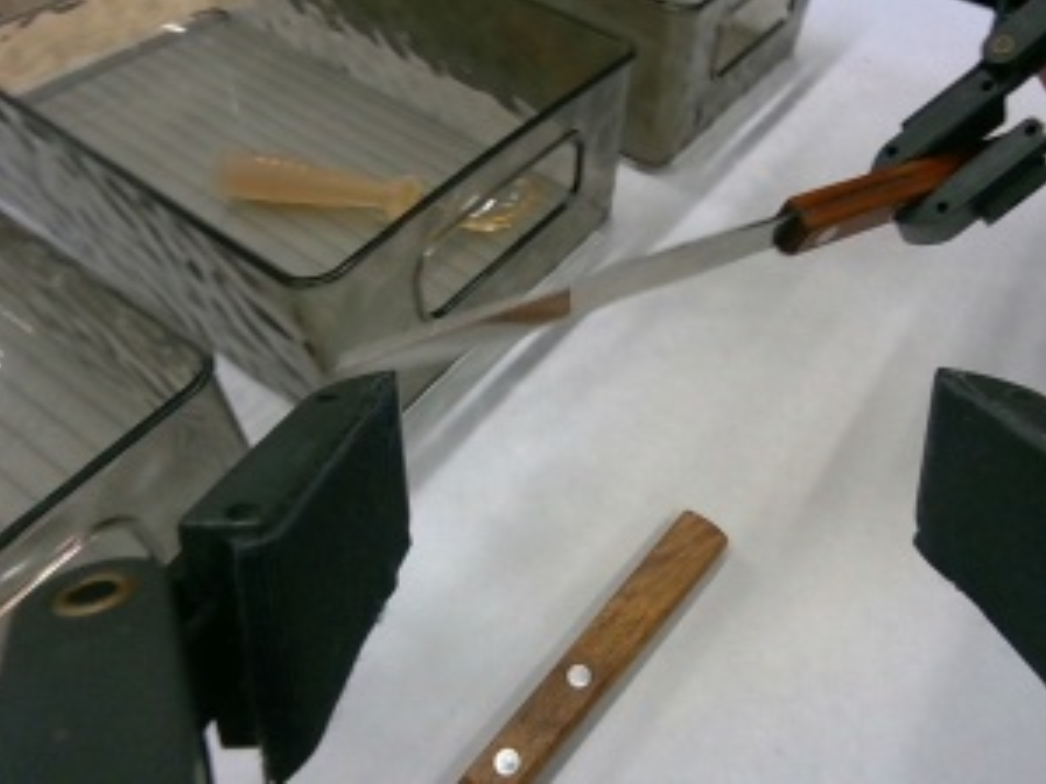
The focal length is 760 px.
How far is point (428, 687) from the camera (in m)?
0.201
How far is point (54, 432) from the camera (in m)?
0.236
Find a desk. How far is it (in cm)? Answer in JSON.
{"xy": [844, 470], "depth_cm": 25.4}
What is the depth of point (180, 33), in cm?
38.1
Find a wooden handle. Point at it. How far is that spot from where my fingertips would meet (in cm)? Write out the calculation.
Where the fingertips would meet: at (669, 415), depth ~ 11.4 cm
Wooden handle: at (599, 652), depth ~ 20.0 cm
Forward = object depth - fingertip depth = 20.0 - 11.4 = 8.6 cm
Right of the fingertips ~ -1.1 cm
Down from the fingertips ~ 6.8 cm
Straight-line distance = sqrt(forward**2 + right**2 + down**2) = sqrt(8.6**2 + (-1.1)**2 + 6.8**2) = 11.0 cm
